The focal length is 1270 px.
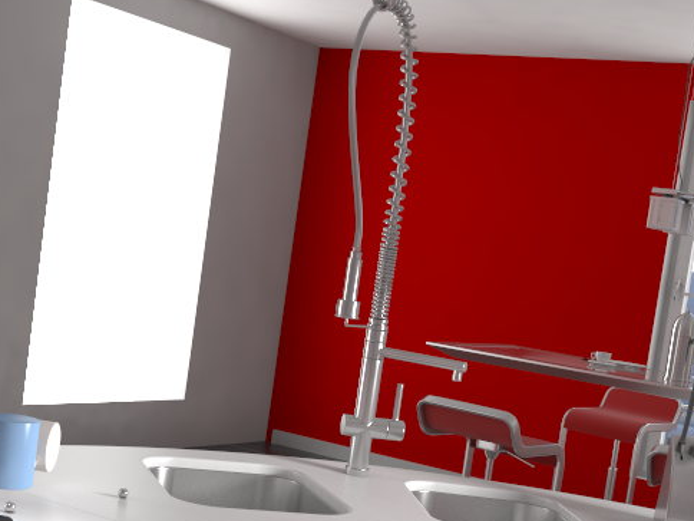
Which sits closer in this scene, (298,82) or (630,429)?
(630,429)

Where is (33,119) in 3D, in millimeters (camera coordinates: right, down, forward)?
(-1555, -693, 6398)

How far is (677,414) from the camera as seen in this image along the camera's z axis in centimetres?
594

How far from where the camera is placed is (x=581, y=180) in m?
7.34

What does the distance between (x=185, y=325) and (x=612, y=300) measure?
2.53 m

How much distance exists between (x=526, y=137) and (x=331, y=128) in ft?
4.51

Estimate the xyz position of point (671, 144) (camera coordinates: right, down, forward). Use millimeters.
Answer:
(1794, -637, 7077)

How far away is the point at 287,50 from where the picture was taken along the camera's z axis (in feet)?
26.6

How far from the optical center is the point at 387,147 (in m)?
8.05

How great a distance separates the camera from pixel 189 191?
772 cm

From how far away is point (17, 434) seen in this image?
6.04ft

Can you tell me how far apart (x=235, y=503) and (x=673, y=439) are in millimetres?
847

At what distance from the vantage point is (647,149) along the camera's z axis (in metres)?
7.15

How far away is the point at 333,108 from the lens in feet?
27.2

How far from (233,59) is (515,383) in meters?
2.54

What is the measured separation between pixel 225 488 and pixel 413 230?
5540 millimetres

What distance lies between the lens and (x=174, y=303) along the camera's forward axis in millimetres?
7730

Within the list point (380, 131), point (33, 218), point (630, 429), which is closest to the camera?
point (630, 429)

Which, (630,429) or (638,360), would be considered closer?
(630,429)

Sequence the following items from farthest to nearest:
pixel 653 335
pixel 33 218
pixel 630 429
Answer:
pixel 653 335, pixel 33 218, pixel 630 429

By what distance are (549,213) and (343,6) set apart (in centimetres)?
170

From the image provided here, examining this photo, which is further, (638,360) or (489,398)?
(489,398)

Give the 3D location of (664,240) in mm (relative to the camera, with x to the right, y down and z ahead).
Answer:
(1758, -108, 7053)
